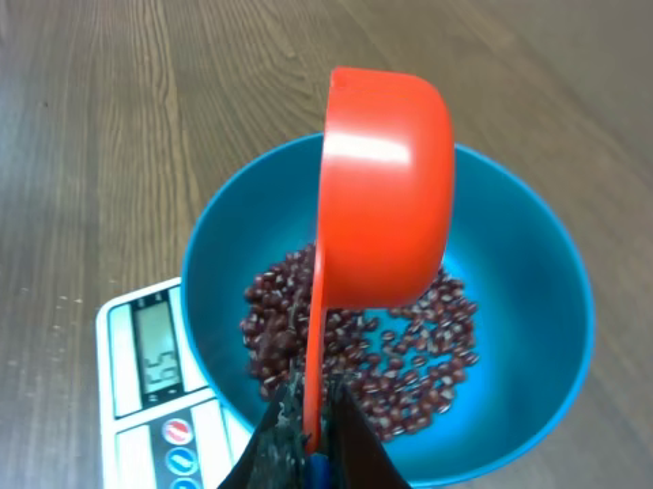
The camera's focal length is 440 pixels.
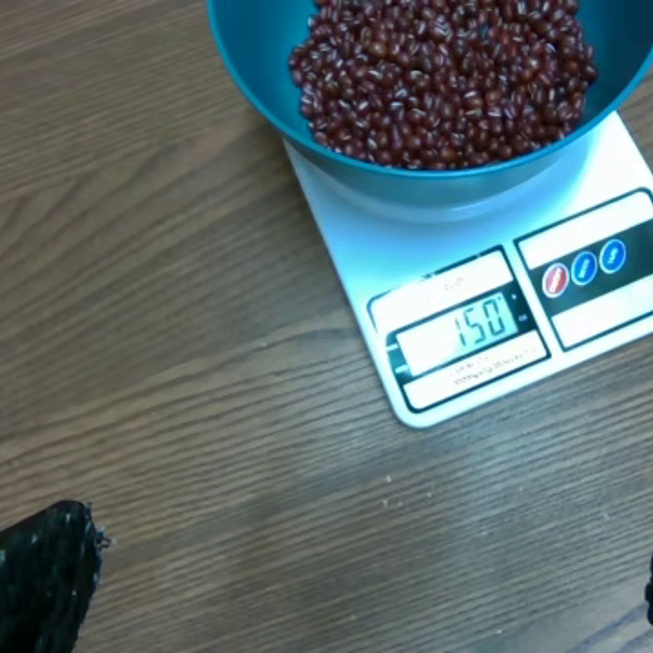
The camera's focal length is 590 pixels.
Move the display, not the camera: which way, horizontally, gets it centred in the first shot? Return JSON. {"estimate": "right"}
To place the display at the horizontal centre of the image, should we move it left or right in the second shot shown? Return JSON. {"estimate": "left"}
